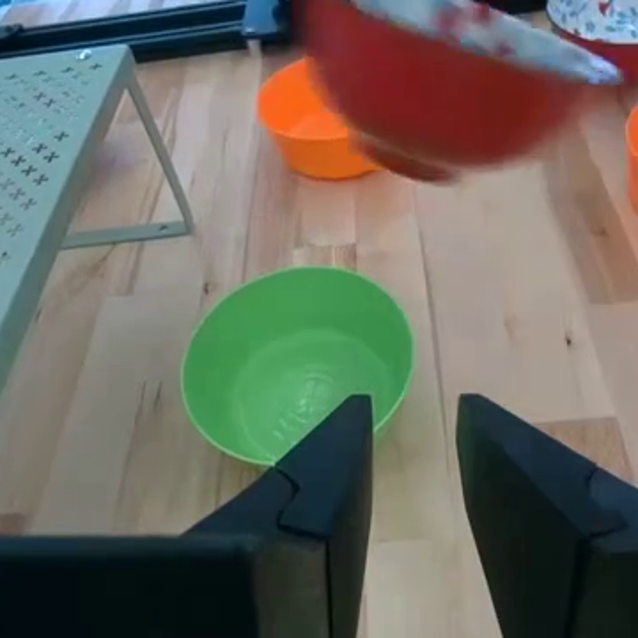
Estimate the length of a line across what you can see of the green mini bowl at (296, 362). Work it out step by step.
Actual size ≈ 12.1 cm
Edges: (181, 396), (410, 326)
Apparent size = √((410 − 181)² + (396 − 326)²) = 239 px
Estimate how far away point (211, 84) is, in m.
0.551
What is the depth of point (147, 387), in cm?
34.3
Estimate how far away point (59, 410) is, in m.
0.340
